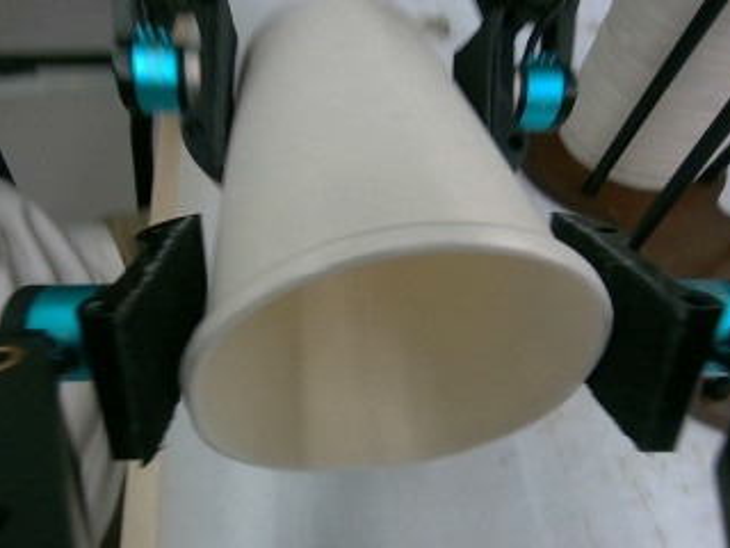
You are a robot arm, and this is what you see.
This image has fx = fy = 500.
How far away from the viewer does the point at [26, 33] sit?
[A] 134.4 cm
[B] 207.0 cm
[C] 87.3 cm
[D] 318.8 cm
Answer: [A]
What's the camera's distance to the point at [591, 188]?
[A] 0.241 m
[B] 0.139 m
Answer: [A]
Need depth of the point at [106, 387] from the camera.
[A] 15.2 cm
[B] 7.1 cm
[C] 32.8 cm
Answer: [B]
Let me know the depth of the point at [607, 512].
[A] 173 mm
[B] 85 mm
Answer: [A]
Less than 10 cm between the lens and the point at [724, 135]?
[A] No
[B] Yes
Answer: [A]
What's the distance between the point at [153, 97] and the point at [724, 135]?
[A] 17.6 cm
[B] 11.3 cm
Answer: [A]
